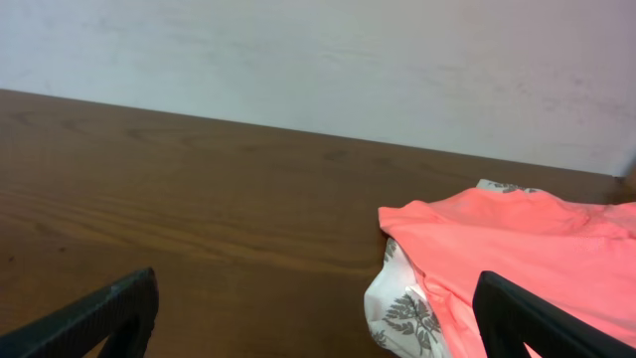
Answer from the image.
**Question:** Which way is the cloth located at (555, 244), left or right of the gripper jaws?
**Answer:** Right, no doubt.

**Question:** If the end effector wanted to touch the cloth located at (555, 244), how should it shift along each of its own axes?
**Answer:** Shift 25.0 cm right, 13.1 cm down and 20.5 cm forward.

